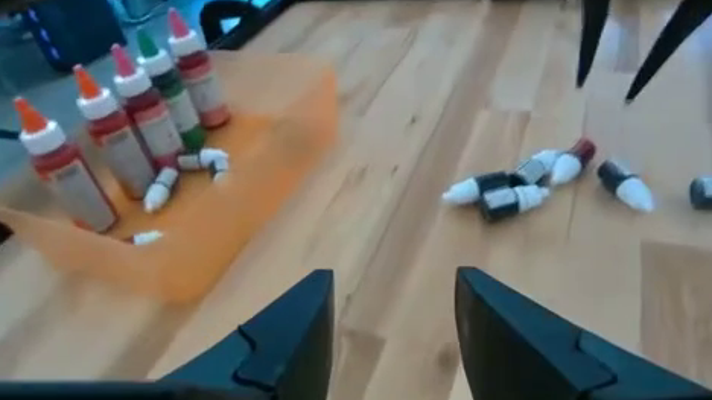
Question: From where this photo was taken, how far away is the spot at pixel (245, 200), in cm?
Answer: Somewhere near 36.0 centimeters.

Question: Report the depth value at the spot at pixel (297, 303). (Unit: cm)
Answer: 8.5 centimeters or so.

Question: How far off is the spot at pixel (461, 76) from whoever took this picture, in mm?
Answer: It's 517 millimeters away.

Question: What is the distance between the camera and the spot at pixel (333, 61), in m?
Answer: Approximately 0.596 meters.

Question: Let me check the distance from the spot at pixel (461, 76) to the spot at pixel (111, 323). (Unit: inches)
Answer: 15.6 inches or so.

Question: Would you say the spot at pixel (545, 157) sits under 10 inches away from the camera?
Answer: nope

